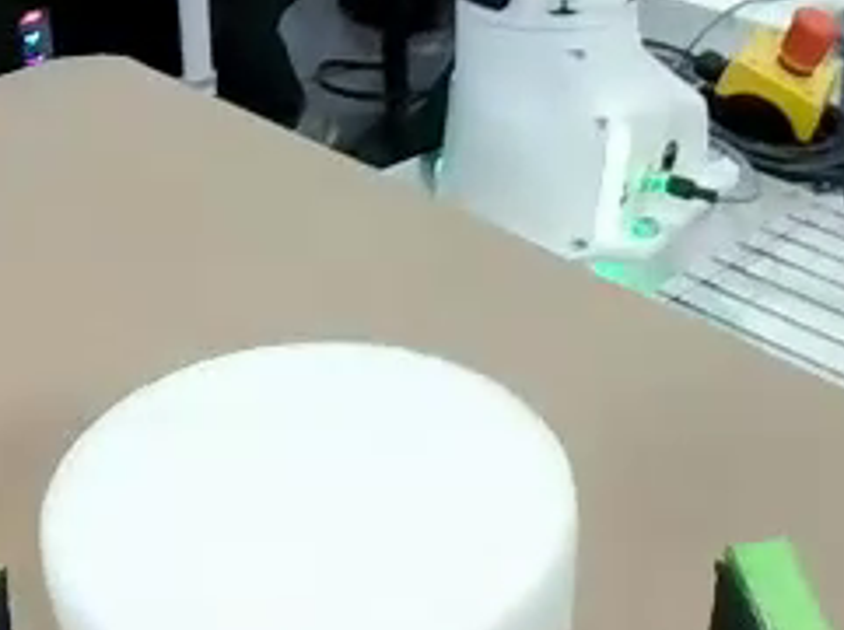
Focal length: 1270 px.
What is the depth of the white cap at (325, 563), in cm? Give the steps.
True span ≈ 4.9 cm
Edges: (54, 593), (572, 536)
Span in pixels = √((572 − 54)² + (593 − 536)²) = 521 px
Distance from the camera = focal length × true span / span in pixels = 1270 × 4.9 / 521 = 11.9 cm
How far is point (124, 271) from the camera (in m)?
0.518
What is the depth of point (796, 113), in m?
0.898
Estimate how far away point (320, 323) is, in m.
0.474
